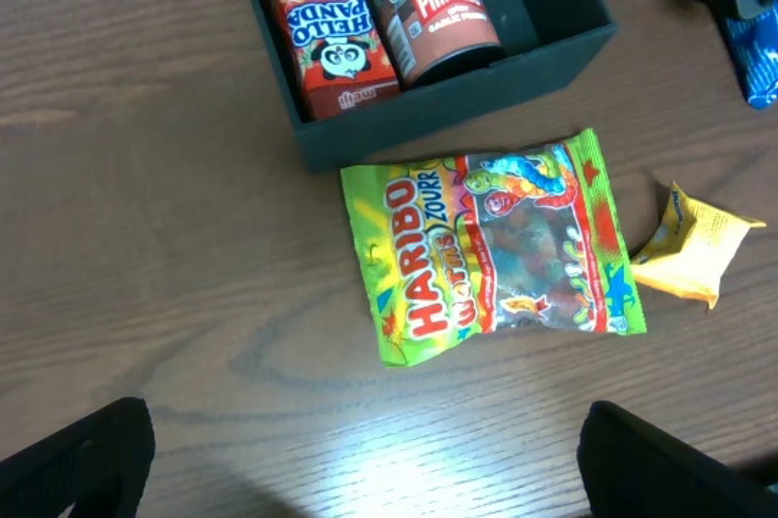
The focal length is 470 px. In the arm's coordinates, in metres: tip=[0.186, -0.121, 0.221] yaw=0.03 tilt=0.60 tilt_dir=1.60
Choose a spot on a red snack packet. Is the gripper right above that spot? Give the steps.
Red snack packet: pixel (345, 66)
Spot straight below the gripper: (359, 355)
Error right in the image ≈ -0.012 m
Error up in the image ≈ 0.182 m
Image right, in the arm's axes = (cos(yaw), sin(yaw)) = (cos(0.03), sin(0.03)) = (1.000, 0.030)
Image up, in the arm's axes = (-sin(yaw), cos(yaw)) = (-0.030, 1.000)
Move = error right · image right + error up · image up = -0.012 · (1.000, 0.030) + 0.182 · (-0.030, 1.000) = (-0.017, 0.182) m
Target = tip + move = (0.186, -0.121) + (-0.017, 0.182) = (0.169, 0.061) m
Distance to move = √((-0.017)² + 0.182²) = 0.183 m
Lined up (within 0.02 m)? 0.183 ≥ 0.02, so no
